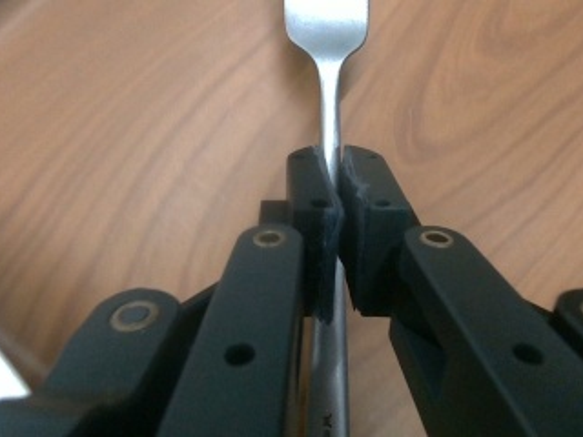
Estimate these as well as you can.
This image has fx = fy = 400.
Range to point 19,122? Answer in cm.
approx. 11.5 cm

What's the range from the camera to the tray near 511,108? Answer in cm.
approx. 13.1 cm

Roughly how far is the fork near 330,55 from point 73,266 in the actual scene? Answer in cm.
approx. 9.5 cm

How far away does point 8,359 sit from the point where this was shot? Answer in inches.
approx. 4.4 in

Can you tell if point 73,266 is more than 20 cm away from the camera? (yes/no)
no

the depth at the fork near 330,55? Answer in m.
approx. 0.112 m

